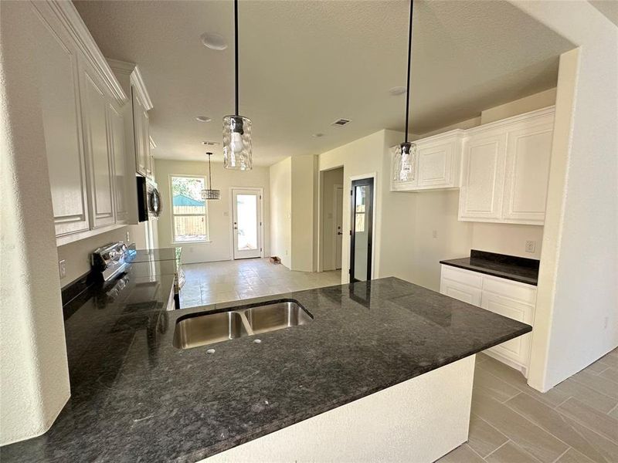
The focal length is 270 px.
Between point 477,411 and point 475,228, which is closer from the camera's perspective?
point 477,411

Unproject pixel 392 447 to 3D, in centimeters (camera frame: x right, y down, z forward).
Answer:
(42, 109, 134)

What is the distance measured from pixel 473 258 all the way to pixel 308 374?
9.98ft

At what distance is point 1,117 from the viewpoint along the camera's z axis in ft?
2.05

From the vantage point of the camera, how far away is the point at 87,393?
893mm

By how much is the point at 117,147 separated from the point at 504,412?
343cm

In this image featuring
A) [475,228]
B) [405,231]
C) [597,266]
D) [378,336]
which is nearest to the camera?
[378,336]

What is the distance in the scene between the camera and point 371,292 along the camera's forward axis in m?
1.94

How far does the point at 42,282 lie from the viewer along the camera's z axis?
736 mm

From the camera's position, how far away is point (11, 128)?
25.3 inches

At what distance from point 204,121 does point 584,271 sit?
435 centimetres

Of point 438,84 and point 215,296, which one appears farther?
point 215,296

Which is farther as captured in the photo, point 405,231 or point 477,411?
point 405,231

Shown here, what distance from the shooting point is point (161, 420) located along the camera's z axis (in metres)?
0.78

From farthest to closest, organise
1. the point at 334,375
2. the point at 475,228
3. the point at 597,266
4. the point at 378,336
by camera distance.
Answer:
1. the point at 475,228
2. the point at 597,266
3. the point at 378,336
4. the point at 334,375

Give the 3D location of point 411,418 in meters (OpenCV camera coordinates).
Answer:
(0.53, 0.98, 1.38)

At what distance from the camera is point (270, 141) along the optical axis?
14.9 feet

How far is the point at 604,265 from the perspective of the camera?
2453 mm

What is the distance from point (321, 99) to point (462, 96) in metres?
1.45

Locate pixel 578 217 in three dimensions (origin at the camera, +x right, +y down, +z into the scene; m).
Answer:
(2.16, -0.11, 2.12)

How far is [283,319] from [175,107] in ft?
8.90

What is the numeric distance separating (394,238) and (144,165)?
3.30 m

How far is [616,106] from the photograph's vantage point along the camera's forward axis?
2240 mm
